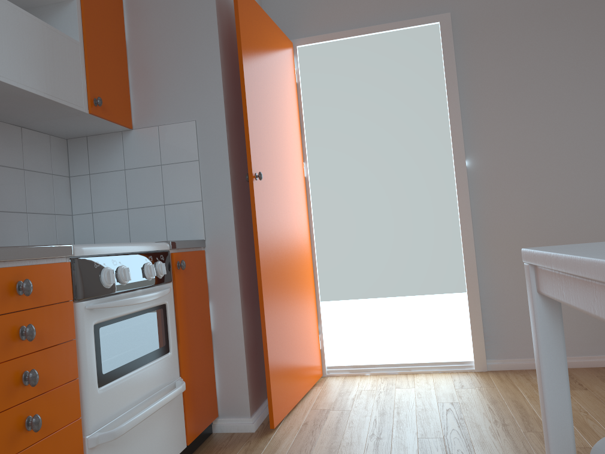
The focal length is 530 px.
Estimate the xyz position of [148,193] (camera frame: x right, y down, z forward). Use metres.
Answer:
(-0.72, -0.16, 2.46)

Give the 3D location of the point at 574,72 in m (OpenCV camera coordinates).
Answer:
(1.51, -0.86, 2.97)

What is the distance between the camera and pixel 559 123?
2.98 meters

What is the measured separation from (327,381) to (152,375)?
1.47 m

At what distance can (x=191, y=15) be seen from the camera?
95.8 inches

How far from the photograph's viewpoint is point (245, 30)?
2.44 metres

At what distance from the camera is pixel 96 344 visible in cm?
152

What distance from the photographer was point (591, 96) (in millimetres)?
2954

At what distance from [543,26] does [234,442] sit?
8.92 feet

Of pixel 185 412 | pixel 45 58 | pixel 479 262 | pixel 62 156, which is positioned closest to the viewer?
pixel 45 58

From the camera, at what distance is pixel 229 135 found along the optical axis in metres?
2.43

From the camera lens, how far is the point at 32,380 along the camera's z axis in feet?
3.97

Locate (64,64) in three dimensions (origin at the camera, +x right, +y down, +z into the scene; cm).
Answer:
(-92, -62, 201)

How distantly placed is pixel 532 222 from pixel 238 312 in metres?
1.75

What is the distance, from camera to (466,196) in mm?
3044

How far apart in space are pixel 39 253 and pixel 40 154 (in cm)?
123

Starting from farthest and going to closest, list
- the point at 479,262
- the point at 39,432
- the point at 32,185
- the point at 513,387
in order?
1. the point at 479,262
2. the point at 513,387
3. the point at 32,185
4. the point at 39,432

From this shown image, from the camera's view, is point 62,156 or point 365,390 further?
point 365,390

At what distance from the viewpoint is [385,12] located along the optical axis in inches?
125

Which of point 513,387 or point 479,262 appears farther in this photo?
point 479,262

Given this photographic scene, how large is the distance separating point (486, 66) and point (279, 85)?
3.95ft

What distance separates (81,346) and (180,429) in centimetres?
71
